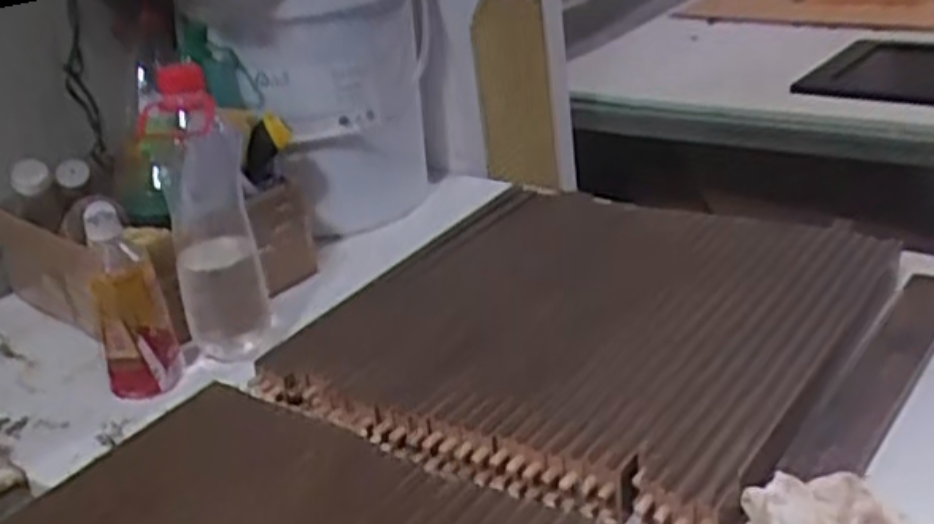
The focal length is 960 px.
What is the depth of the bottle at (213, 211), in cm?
97.9
